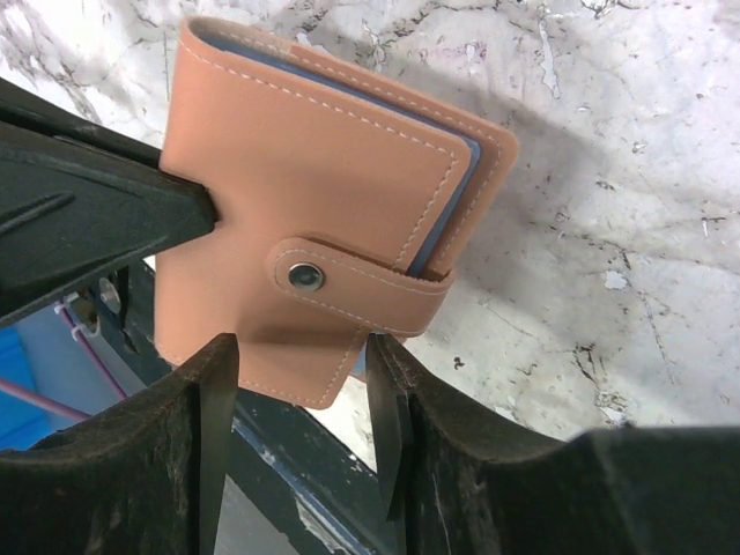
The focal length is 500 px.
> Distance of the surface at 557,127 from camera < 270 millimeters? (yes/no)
Yes
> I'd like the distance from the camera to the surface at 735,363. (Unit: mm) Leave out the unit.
136
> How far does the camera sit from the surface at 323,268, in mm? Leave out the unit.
135
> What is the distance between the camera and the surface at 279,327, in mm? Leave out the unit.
151
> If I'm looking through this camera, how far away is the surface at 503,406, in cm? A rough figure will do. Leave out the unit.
19
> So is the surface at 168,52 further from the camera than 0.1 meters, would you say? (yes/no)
Yes
